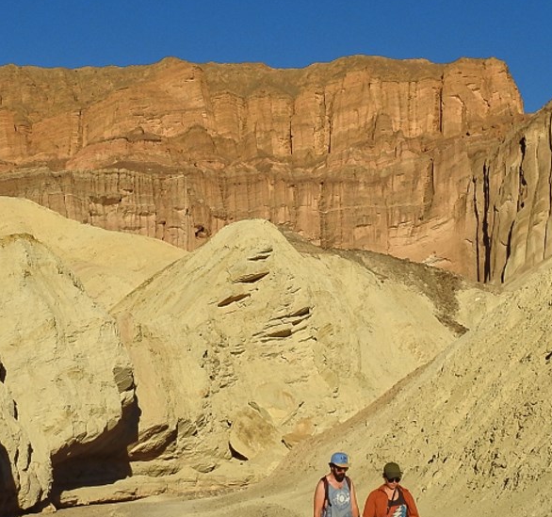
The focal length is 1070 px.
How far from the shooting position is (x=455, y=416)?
15395 mm

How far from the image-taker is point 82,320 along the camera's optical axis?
18.0 m

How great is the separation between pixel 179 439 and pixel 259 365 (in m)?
3.33

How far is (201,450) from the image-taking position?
2161 centimetres

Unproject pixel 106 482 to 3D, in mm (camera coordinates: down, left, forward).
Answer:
(4050, 3053, 19168)

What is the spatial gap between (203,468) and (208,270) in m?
5.14

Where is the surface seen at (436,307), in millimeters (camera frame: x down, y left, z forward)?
(1952, -6382, 42722)

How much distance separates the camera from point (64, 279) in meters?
18.4

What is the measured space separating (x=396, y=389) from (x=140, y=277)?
15.9 metres

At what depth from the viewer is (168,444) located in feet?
68.1

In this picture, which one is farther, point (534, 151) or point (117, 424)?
point (534, 151)

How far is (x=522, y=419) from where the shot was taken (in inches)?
523

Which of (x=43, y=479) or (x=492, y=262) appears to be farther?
(x=492, y=262)

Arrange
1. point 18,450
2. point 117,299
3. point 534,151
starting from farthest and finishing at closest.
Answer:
point 534,151
point 117,299
point 18,450

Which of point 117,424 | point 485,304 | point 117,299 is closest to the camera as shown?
point 117,424

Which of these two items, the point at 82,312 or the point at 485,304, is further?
the point at 485,304

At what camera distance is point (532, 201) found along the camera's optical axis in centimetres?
7745

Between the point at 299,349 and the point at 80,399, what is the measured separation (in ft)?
26.7

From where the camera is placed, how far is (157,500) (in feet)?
61.3

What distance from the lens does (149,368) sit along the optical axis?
21.0 metres

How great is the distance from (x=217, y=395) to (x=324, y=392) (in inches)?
106

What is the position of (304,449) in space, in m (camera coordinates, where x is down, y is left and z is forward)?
(3.65, -0.55, 20.36)

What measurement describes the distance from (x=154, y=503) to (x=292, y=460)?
3.06 metres
